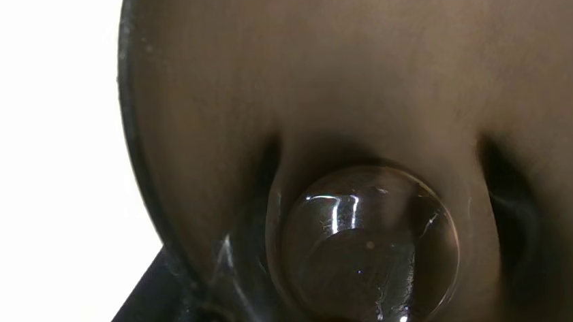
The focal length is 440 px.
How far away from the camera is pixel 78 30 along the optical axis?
0.19m

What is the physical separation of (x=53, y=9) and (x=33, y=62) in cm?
2.3

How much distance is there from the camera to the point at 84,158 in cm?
17.8

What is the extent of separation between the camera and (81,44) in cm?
18.7

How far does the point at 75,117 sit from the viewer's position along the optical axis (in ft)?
0.59

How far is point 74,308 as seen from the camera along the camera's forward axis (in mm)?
169

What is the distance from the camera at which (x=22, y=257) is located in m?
0.17

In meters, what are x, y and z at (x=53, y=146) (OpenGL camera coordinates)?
(-0.088, 0.006, -0.180)

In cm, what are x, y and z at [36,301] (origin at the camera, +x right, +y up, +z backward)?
(-8.9, -5.1, -17.1)

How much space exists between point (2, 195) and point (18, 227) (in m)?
0.01

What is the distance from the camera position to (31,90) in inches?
7.29

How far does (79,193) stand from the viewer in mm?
176

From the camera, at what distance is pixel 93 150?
17.8cm

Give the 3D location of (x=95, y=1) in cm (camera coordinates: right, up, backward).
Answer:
(-7.6, 6.4, -18.9)

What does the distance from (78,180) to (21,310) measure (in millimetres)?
50
